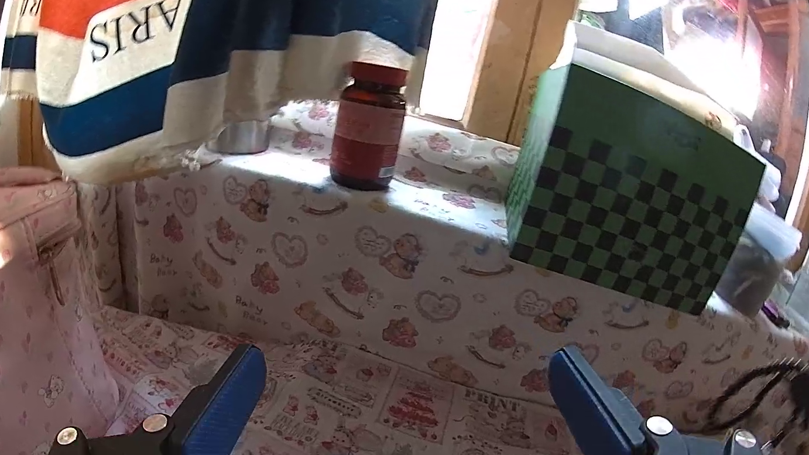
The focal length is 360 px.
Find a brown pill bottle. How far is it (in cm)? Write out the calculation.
Position in the image: (370, 128)
Edges: (336, 121), (401, 134)
Span in pixels = √((401 - 336)² + (134 - 121)²) = 66 px
Actual span ≈ 5.2 cm
Distance = focal length × actual span / span in pixels = 360 × 5.2 / 66 = 28.4 cm
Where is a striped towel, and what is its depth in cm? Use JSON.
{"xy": [219, 2], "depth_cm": 16.5}
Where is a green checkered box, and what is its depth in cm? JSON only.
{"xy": [635, 201], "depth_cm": 19.2}
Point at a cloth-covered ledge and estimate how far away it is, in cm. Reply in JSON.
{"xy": [290, 231], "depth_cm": 28.6}
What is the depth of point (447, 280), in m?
0.270
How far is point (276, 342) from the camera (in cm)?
33.3
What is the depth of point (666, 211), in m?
0.188
